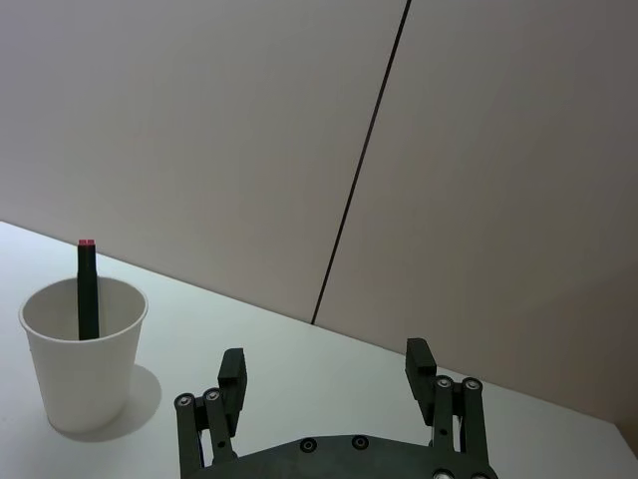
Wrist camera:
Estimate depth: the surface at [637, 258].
about 39.5 cm
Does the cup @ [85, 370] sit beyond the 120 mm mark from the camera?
yes
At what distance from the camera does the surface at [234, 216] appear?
about 49.0 cm
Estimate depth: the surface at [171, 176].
about 49.0 cm
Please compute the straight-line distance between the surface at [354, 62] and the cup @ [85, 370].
about 35.8 cm
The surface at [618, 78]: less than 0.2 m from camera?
no
